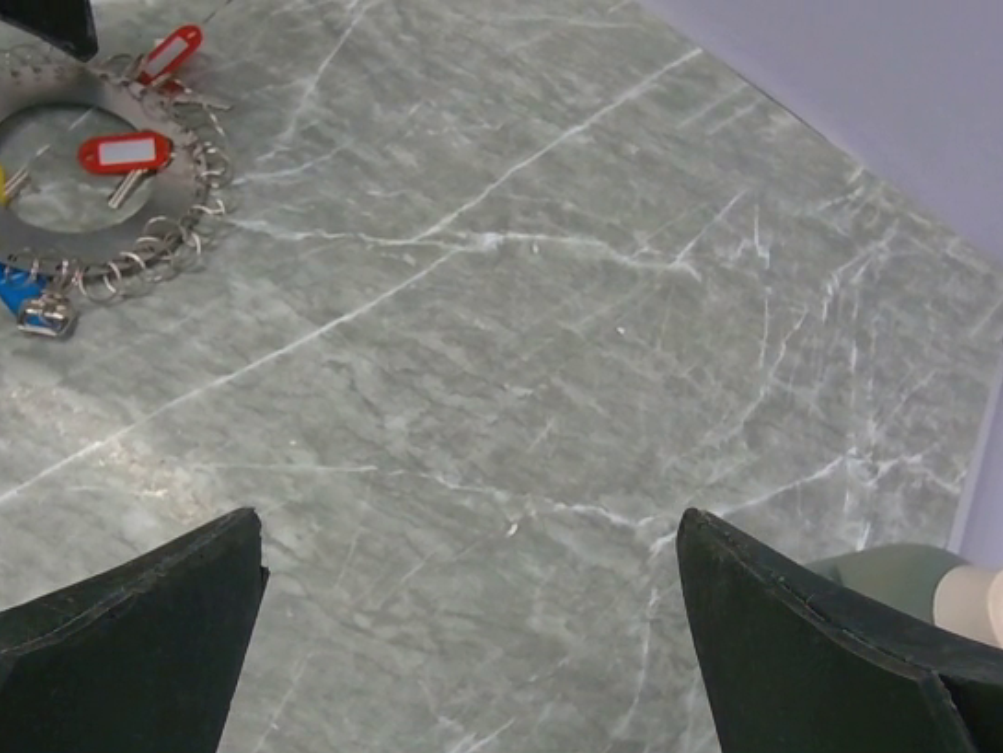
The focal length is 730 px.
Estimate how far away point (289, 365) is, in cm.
40.1
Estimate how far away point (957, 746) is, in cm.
6.0
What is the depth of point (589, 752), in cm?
37.8
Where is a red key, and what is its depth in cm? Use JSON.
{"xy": [138, 151], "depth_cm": 40.8}
